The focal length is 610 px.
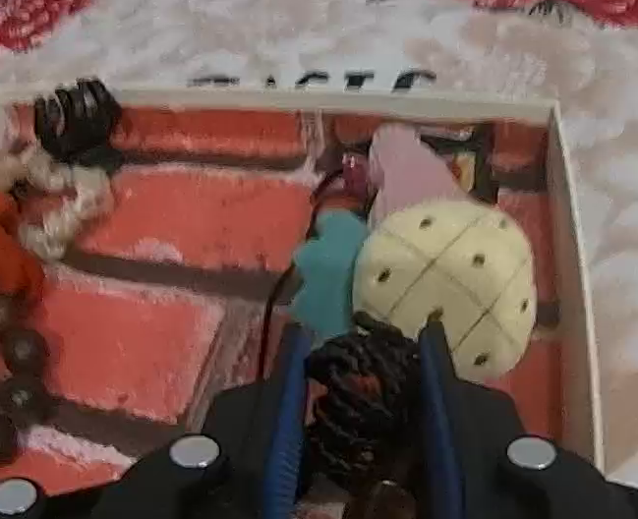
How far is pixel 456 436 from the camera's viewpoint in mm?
87

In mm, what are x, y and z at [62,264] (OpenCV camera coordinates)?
(-117, 5, 260)

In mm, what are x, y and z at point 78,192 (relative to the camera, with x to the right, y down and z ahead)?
(-116, -30, 274)

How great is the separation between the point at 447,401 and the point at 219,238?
18.3 centimetres

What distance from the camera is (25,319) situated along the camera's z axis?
237 mm

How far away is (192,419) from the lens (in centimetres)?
20.0

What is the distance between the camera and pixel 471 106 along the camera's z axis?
27.0 cm

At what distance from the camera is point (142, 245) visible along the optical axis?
266mm

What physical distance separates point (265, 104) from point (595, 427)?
0.719 ft

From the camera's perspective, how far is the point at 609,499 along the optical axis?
0.223 feet

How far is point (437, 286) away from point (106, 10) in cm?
48.3

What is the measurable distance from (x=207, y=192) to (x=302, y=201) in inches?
1.90

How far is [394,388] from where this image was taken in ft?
0.385

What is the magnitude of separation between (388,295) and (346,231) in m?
0.028

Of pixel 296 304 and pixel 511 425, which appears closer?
pixel 511 425

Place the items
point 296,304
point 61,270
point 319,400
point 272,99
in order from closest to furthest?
point 319,400 < point 296,304 < point 61,270 < point 272,99

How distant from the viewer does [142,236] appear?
0.888ft

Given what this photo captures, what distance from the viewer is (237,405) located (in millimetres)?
97

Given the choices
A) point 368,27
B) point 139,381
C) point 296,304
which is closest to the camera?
point 296,304

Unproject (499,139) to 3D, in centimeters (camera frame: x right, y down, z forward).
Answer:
(8.5, -5.5, 27.1)

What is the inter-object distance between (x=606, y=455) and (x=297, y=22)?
36.5 centimetres

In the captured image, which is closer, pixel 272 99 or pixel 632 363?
pixel 632 363

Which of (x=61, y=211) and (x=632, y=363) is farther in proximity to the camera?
(x=61, y=211)
